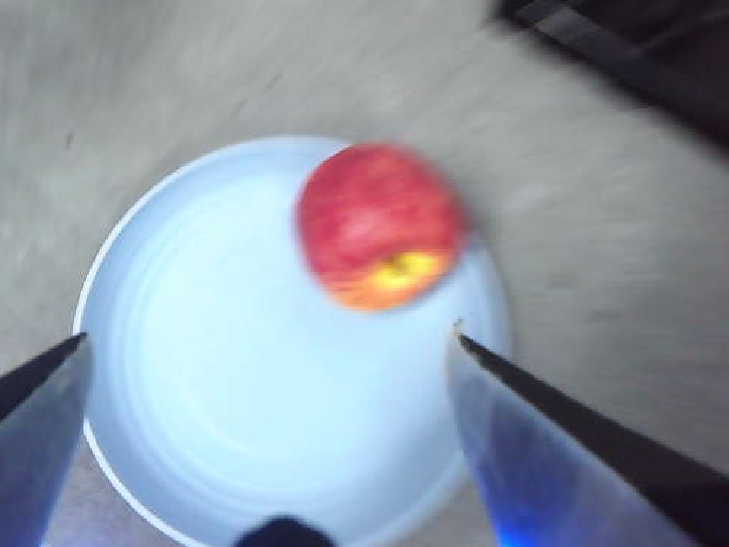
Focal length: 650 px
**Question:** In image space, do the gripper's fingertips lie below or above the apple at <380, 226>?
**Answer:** Below

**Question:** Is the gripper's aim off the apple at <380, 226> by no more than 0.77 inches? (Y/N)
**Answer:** N

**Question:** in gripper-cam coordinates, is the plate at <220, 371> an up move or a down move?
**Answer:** Down

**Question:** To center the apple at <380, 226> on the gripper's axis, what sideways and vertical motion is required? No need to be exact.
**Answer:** Right 2 inches and down 1 inch

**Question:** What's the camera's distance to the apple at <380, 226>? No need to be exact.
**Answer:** 10 inches

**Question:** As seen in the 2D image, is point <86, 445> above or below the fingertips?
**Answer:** Below

